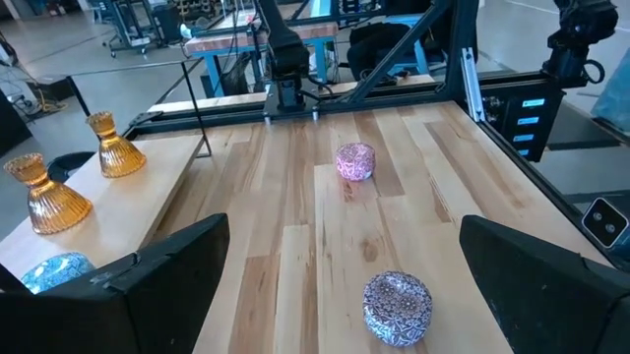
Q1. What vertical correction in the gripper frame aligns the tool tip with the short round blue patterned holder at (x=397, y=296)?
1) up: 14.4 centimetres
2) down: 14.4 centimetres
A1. 2)

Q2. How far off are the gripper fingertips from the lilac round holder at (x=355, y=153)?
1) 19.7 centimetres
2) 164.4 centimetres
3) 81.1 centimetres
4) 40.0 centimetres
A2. 4)

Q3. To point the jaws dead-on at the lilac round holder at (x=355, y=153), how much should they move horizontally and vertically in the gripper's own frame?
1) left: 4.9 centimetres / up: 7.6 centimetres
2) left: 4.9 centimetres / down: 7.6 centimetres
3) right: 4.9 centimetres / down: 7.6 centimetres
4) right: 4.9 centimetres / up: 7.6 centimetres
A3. 3)

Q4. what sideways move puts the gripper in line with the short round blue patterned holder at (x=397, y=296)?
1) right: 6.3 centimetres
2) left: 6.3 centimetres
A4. 1)

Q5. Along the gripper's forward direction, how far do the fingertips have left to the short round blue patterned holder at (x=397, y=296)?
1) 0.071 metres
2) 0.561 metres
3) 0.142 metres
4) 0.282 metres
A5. 3)

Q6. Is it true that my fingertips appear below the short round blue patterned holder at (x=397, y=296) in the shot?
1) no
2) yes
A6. 1)

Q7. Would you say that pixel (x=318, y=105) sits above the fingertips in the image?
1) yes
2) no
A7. 1)

